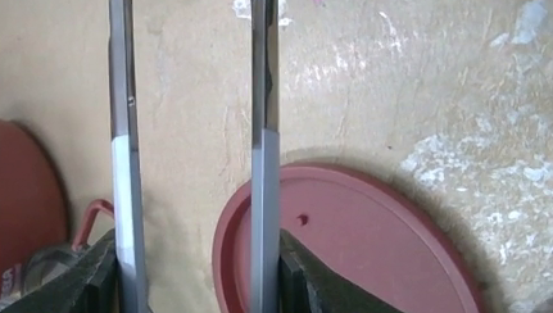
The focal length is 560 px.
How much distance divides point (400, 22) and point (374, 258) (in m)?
0.103

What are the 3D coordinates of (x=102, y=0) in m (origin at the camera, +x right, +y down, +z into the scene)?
(-0.106, -0.094, 0.325)

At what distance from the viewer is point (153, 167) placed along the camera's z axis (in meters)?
0.340

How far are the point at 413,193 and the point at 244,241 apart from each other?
0.103 m

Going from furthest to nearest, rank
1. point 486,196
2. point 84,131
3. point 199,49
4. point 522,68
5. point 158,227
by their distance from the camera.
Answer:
point 84,131 > point 158,227 > point 199,49 > point 486,196 > point 522,68

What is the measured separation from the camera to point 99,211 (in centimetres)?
34.5

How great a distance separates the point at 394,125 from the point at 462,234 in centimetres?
5.0

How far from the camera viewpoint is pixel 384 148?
241 mm

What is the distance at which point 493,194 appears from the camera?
219mm

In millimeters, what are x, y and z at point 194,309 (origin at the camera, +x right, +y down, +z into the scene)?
(-53, 98, 355)

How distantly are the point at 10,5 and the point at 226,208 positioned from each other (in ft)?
0.789

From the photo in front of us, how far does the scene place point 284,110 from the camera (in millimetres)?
267

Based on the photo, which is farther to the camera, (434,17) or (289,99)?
(289,99)

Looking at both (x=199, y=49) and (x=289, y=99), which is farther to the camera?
(x=199, y=49)

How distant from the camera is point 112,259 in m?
0.111

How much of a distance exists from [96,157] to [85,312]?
0.997ft

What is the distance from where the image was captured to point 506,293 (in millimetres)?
227

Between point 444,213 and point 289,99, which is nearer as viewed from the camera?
point 444,213

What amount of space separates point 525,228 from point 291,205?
103 mm

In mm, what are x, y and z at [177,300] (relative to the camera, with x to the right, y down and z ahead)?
(-66, 95, 364)

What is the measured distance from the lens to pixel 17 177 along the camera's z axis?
37.7 centimetres

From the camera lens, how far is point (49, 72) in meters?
0.382

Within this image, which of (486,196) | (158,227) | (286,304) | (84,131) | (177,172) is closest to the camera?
(286,304)
